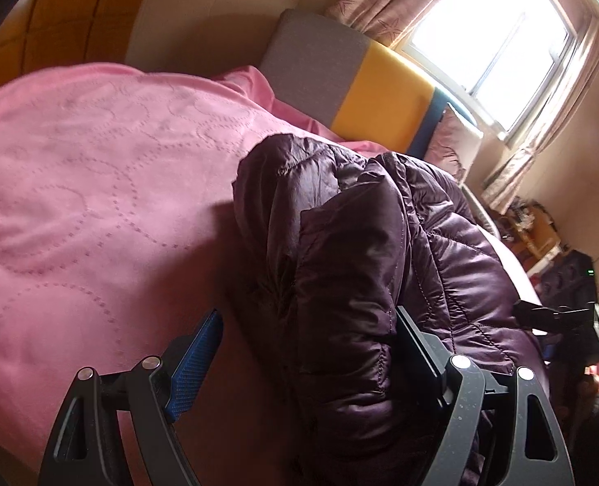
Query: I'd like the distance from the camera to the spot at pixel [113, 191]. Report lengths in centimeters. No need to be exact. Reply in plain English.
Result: Measured from the camera, the spot at pixel [113, 191] is 19 cm away.
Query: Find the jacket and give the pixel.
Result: [347, 261]
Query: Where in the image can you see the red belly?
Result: I don't see any red belly in this image.
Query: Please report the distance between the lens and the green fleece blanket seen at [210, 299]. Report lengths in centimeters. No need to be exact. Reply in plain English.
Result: I don't see a green fleece blanket.
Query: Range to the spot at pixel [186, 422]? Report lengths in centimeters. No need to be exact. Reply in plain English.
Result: The spot at pixel [186, 422] lies at roughly 11 cm from the camera.
